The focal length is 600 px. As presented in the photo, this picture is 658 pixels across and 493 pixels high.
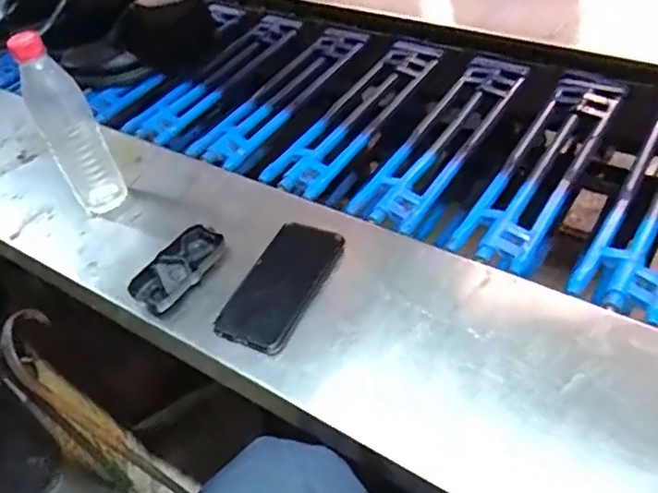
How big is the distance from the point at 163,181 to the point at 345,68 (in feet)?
1.354

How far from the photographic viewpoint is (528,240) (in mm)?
702

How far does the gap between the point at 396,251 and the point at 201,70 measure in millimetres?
620

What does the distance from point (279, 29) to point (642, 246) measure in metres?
0.783

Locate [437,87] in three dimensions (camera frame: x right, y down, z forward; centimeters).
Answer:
(18.5, -27.1, 102.8)

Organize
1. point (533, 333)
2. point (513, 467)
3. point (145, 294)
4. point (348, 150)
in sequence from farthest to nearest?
point (348, 150), point (145, 294), point (533, 333), point (513, 467)

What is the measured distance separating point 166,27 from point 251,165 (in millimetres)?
402

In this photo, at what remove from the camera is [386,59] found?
40.72 inches

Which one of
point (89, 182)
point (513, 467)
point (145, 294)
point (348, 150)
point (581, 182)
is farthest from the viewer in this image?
point (581, 182)

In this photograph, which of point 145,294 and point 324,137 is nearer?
point 145,294

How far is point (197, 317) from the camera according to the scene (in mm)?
630

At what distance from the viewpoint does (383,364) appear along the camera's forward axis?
22.24 inches

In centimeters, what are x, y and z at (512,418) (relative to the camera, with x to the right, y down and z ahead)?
(15.6, 14.6, 51.3)

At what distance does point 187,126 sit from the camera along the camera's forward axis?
96.6 cm

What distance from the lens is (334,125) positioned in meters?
0.919

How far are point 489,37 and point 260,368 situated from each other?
2.348 feet

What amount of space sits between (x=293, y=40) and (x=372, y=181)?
43.4cm

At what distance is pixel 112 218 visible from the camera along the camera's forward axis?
0.767 metres

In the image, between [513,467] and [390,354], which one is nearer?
[513,467]

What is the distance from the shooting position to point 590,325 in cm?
56.5

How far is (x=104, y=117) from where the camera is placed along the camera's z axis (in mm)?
1033

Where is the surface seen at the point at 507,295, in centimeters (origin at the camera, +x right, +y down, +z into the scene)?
(17.7, 4.9, 59.9)

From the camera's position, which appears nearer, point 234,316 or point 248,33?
point 234,316
